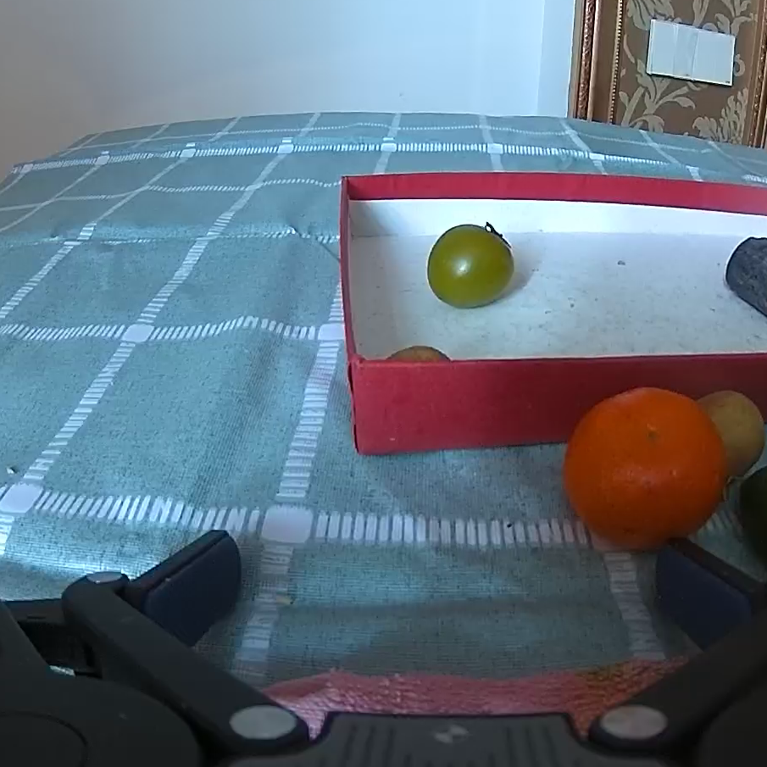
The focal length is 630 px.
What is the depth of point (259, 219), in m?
0.36
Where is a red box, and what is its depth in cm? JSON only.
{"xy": [619, 263], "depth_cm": 31.5}
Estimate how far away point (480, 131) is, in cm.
57.5
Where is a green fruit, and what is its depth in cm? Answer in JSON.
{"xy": [473, 258], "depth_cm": 24.9}
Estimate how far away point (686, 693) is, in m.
0.07
